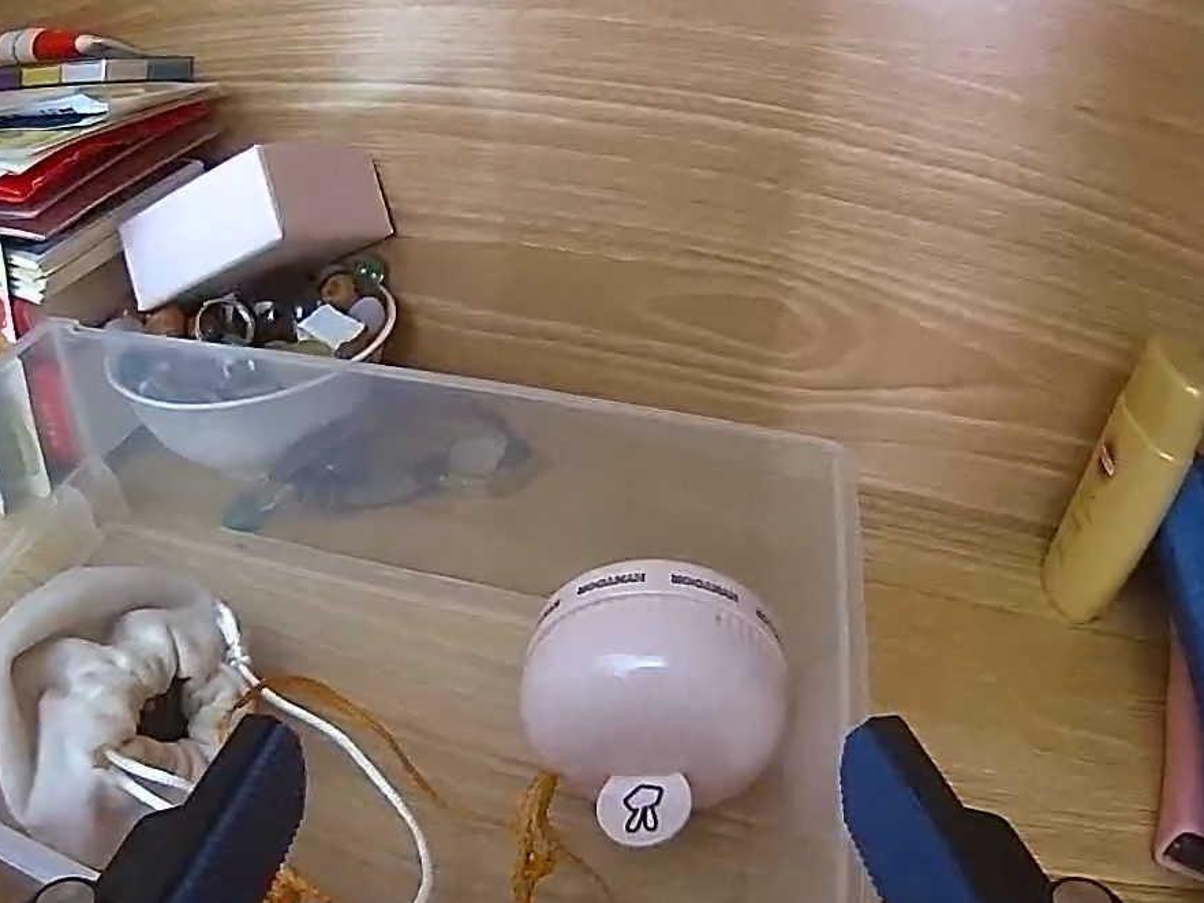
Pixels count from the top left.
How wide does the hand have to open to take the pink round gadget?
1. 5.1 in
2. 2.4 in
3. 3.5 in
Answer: 2
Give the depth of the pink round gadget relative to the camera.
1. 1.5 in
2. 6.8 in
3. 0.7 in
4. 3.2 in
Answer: 2
